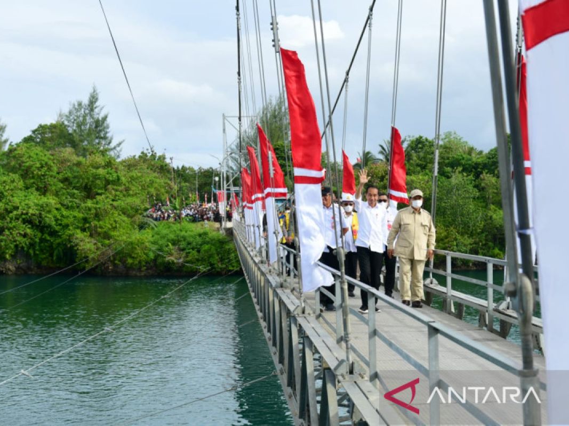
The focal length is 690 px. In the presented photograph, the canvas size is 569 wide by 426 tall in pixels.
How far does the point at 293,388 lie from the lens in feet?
29.9

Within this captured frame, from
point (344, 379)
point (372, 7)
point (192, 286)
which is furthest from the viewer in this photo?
point (192, 286)

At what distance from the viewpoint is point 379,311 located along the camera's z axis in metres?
8.45

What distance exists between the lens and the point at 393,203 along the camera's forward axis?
468 inches

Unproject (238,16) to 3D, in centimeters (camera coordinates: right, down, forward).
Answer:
(-159, -674, 2382)

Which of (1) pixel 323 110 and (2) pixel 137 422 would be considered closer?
(1) pixel 323 110

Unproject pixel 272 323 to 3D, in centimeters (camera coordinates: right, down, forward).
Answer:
(-20, 184, 1154)

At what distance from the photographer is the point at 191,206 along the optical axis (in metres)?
62.5

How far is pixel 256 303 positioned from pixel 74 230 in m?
29.8

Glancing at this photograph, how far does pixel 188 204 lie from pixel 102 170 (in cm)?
2637

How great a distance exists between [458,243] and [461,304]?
34097 mm

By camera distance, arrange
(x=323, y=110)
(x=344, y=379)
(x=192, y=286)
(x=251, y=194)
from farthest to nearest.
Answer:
(x=192, y=286) > (x=251, y=194) > (x=323, y=110) > (x=344, y=379)

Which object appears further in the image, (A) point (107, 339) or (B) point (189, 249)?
(B) point (189, 249)

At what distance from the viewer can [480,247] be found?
4302 cm

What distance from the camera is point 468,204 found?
42047 millimetres

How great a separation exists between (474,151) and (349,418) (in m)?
56.5

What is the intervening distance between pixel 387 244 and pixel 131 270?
113ft

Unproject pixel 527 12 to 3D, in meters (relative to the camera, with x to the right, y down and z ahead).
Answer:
(0.63, -0.52, 1.82)

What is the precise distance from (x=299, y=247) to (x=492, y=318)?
7.51 ft

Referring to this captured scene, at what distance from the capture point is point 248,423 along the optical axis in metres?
13.7

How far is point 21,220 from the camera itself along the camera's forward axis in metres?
42.2

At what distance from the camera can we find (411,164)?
48.1 metres

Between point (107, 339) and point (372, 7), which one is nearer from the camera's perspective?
point (372, 7)
